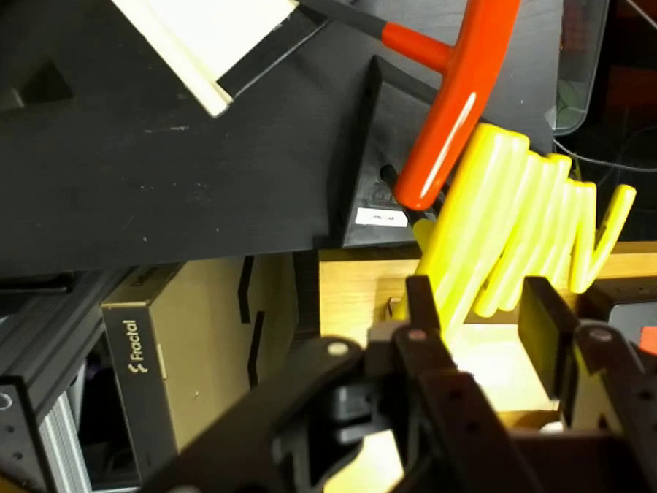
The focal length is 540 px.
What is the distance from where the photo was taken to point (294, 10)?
27.3 centimetres

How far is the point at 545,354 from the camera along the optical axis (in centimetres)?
13.8

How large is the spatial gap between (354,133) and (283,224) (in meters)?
0.098

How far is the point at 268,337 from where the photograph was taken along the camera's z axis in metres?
1.089

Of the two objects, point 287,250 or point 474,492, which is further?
point 287,250

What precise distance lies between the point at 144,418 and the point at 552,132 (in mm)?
519

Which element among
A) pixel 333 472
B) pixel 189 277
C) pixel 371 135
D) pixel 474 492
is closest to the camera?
pixel 474 492

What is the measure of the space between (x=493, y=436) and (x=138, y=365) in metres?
0.565

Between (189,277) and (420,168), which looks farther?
(189,277)

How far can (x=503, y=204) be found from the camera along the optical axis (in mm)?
238

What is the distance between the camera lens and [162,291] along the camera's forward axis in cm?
59.6

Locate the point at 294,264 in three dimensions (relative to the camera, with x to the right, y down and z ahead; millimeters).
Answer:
(-83, 44, 1356)

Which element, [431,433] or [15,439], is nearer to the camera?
[431,433]

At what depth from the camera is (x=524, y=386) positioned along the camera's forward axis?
45.9 cm

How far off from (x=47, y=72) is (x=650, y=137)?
4.029 ft

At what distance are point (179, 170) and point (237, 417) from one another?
363mm

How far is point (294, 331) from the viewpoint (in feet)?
4.456

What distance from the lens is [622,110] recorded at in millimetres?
1153

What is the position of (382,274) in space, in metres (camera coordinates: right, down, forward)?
(0.046, 0.024, 0.443)

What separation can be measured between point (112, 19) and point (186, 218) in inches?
6.01

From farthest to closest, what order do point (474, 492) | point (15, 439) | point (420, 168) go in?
point (15, 439) > point (420, 168) > point (474, 492)

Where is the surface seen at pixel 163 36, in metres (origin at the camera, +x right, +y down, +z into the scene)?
(-0.079, -0.101, 0.268)

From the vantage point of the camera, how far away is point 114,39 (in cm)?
39.7
